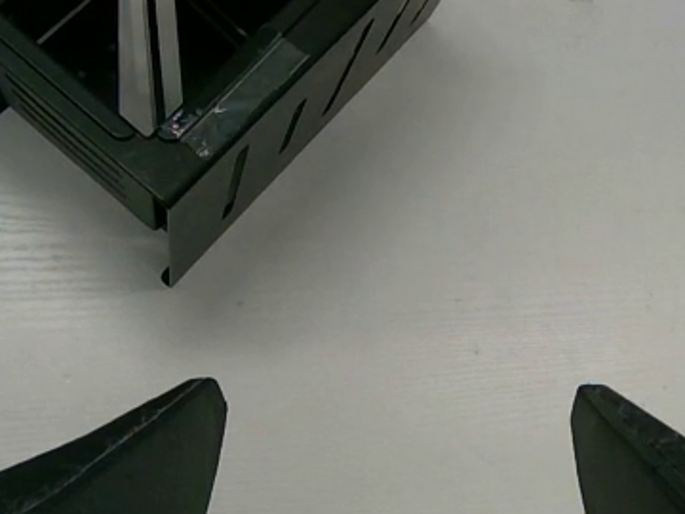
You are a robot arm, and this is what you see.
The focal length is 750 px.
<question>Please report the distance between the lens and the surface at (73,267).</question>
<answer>Approx. 32.1 centimeters.</answer>
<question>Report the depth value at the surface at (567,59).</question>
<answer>Approx. 39.6 centimeters.</answer>
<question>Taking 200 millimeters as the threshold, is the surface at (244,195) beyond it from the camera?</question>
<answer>Yep.</answer>
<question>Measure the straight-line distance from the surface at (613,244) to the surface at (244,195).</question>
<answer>Approx. 19.5 centimeters.</answer>
